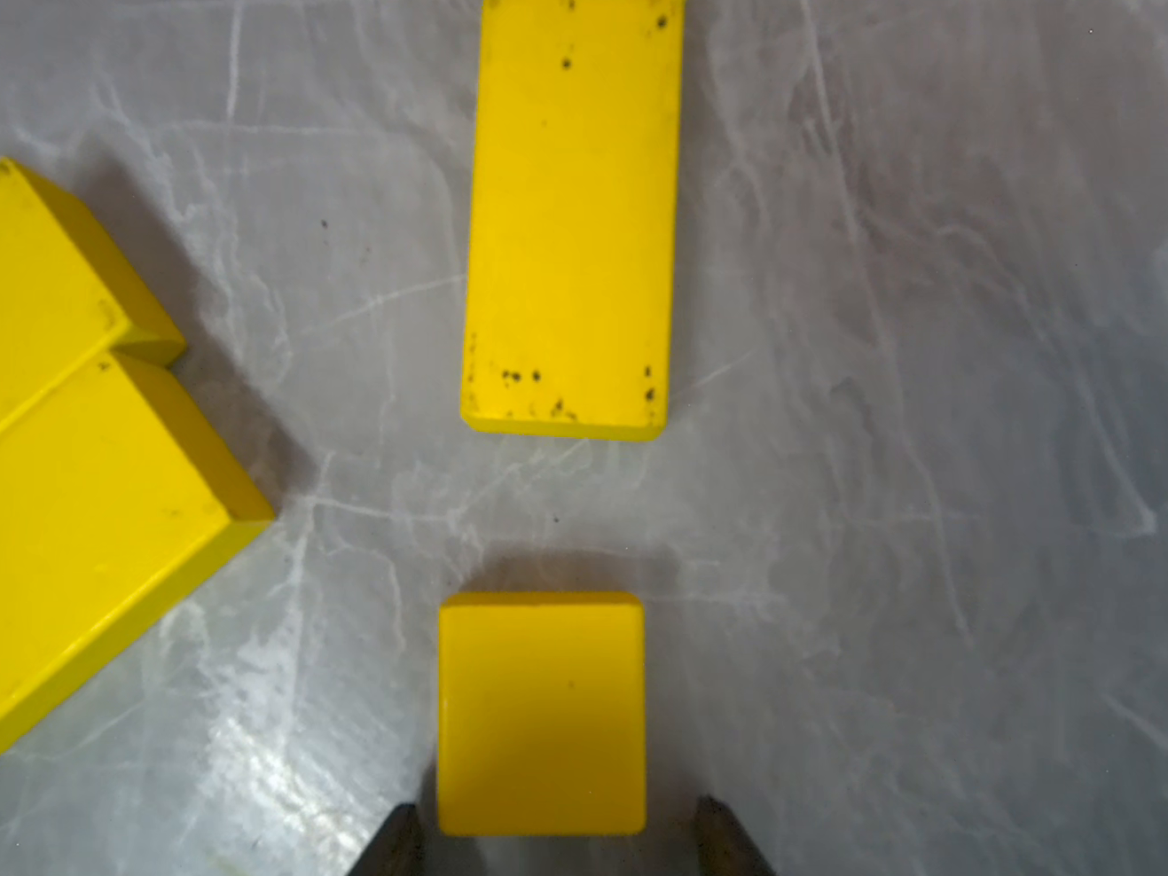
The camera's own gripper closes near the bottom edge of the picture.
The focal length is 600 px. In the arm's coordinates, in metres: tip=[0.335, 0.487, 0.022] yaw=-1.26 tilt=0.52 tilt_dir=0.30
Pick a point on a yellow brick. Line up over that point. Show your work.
Yellow brick: at (100, 507)
Spot straight below the gripper: (568, 838)
Error right in the image ≈ -0.069 m
Error up in the image ≈ 0.048 m
Image right, in the arm's axes = (cos(yaw), sin(yaw)) = (cos(-1.26), sin(-1.26)) = (0.306, -0.952)
Image up, in the arm's axes = (-sin(yaw), cos(yaw)) = (0.952, 0.306)
Move = error right · image right + error up · image up = -0.069 · (0.306, -0.952) + 0.048 · (0.952, 0.306) = (0.025, 0.080) m
Target = tip + move = (0.335, 0.487) + (0.025, 0.080) = (0.360, 0.567) m
Distance to move = √(0.025² + 0.080²) = 0.084 m
Lined up before the move (within 0.02 m)? 0.084 ≥ 0.02, so no
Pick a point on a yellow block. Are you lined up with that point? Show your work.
Yellow block: at (574, 205)
Spot straight below the gripper: (568, 838)
Error right in the image ≈ 0.000 m
Error up in the image ≈ 0.091 m
Image right, in the arm's axes = (cos(yaw), sin(yaw)) = (cos(-1.26), sin(-1.26)) = (0.306, -0.952)
Image up, in the arm's axes = (-sin(yaw), cos(yaw)) = (0.952, 0.306)
Move = error right · image right + error up · image up = 0.000 · (0.306, -0.952) + 0.091 · (0.952, 0.306) = (0.087, 0.028) m
Target = tip + move = (0.335, 0.487) + (0.087, 0.028) = (0.422, 0.515) m
Distance to move = √(0.087² + 0.028²) = 0.091 m
Lined up (within 0.02 m)? 0.091 ≥ 0.02, so no
